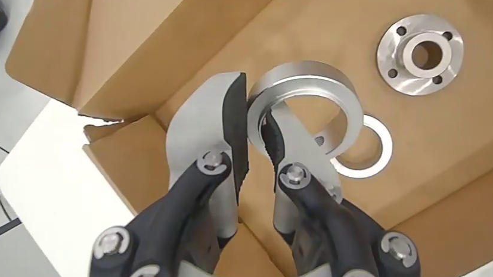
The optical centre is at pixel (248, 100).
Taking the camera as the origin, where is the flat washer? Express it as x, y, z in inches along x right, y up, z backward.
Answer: (3.8, -1.3, -8.1)
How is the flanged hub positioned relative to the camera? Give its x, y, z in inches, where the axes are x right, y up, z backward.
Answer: (3.9, 1.2, -7.6)
